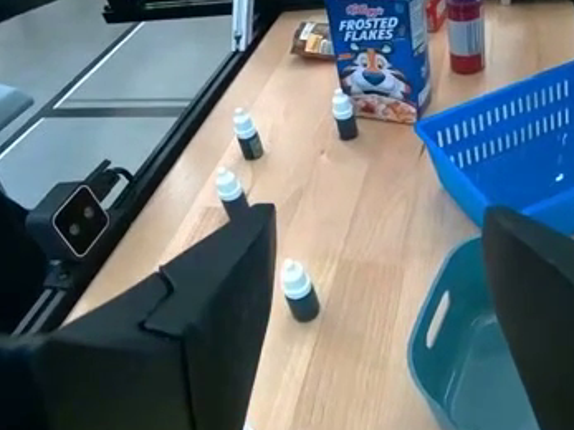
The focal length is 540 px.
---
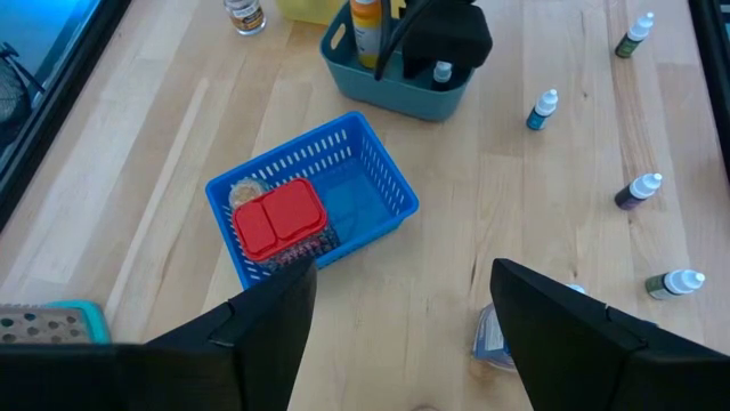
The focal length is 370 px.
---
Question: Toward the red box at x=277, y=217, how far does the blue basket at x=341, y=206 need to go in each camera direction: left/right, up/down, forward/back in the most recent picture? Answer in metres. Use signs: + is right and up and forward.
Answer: [-0.040, -0.009, -0.090]

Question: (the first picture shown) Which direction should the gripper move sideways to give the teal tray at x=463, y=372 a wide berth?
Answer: left

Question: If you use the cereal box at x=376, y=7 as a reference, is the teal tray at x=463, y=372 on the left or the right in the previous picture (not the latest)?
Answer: right

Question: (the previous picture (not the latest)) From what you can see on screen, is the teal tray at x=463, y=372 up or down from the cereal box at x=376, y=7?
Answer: down

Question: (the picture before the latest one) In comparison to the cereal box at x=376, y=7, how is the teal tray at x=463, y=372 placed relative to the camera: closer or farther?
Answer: closer

